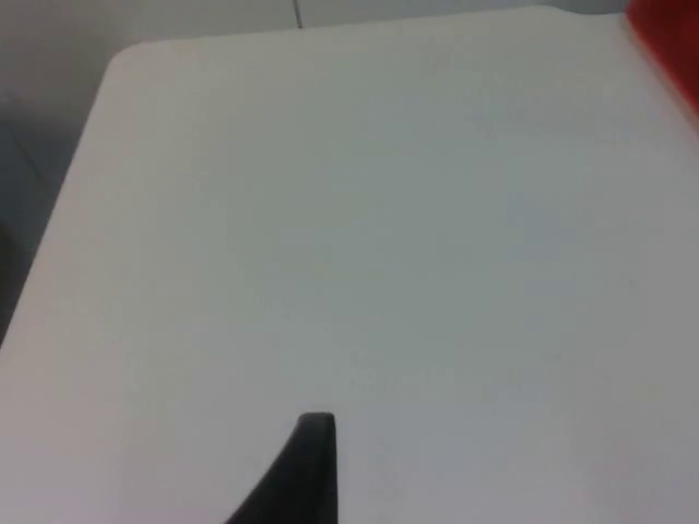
[request] what is distance of pixel x=306, y=461 to the camera
No need to be exact. Write numbers in words.
[reply] ten centimetres
[request] Using depth, how far is the tray near x=666, y=45 from pixel x=605, y=206? No need to be exact. Write numbers in words.
[reply] twenty-three centimetres
[request] Depth check: is the tray near x=666, y=45 in front of pixel x=605, y=206 from the camera's point of view? Answer yes or no.
[reply] no
[request] Is pixel x=95, y=493 nearer the camera than pixel x=470, y=164, or is it the reverse?
[reply] pixel x=95, y=493
[request] How far from the camera would you say pixel x=127, y=96 is? No need to be exact. Write numbers in words.
[reply] sixty-nine centimetres
